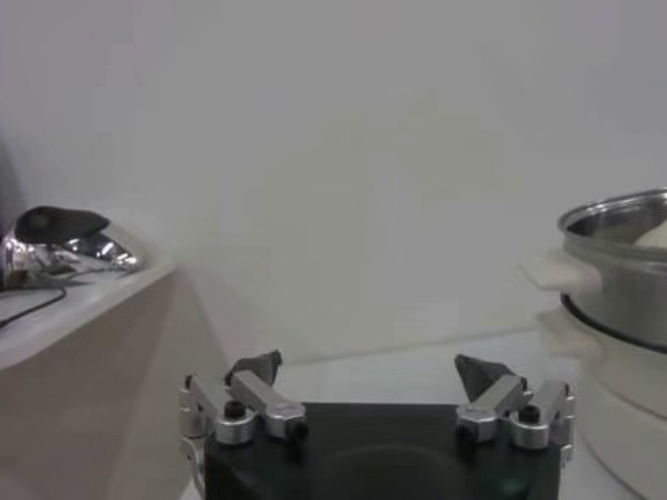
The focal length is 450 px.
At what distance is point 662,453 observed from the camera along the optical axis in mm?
325

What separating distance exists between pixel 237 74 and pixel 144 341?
18.08 inches

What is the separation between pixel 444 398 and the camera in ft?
1.845

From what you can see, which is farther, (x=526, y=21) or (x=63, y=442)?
(x=63, y=442)

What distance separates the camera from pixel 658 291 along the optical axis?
293mm

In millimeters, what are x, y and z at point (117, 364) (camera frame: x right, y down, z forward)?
(-370, 197, 778)

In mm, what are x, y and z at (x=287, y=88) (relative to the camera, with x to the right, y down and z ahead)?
(-66, -233, 652)

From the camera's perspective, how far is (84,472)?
0.842m

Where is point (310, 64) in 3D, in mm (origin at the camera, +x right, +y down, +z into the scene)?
(-33, -265, 642)

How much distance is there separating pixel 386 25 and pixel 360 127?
0.144 meters

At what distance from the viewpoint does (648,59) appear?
23.81 inches

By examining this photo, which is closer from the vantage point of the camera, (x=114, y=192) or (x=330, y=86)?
(x=330, y=86)

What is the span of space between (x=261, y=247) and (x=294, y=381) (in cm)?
21.1

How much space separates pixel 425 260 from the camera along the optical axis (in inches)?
27.18

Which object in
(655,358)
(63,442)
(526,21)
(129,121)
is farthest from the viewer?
(63,442)

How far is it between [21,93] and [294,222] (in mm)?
448

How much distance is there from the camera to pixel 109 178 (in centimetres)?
70.0

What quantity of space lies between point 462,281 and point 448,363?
129 mm

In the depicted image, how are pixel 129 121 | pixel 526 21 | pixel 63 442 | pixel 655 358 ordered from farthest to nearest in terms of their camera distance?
pixel 63 442, pixel 129 121, pixel 526 21, pixel 655 358

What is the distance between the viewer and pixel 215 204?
2.284 ft

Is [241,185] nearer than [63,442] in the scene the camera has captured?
Yes

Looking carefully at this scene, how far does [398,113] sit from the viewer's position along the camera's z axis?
0.647 m

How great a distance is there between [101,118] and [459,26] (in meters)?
0.541
